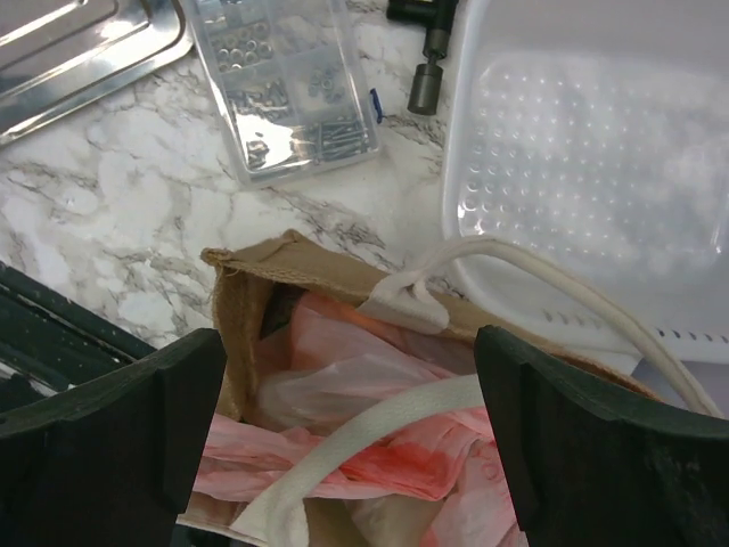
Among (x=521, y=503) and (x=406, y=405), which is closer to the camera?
(x=521, y=503)

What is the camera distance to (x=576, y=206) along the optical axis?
1.462 feet

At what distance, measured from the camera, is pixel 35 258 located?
0.438 metres

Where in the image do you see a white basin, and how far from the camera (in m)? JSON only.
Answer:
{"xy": [592, 148], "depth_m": 0.440}

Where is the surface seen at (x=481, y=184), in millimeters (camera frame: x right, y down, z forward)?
(112, -90, 440)

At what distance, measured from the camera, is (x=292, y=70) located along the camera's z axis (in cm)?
42.1

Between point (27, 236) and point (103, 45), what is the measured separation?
0.199 m

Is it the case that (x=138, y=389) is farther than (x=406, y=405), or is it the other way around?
(x=406, y=405)

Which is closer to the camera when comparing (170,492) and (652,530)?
(652,530)

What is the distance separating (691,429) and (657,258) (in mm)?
468

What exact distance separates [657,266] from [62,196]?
60.2cm

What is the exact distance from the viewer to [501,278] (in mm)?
404

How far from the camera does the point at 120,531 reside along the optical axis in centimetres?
8.7

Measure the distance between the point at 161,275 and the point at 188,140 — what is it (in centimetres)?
13.5

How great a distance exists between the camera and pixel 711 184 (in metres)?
0.446

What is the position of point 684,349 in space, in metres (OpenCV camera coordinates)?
(0.223, 0.052, 0.311)

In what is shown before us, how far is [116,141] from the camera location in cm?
42.8

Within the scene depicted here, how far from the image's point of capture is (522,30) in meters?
0.425
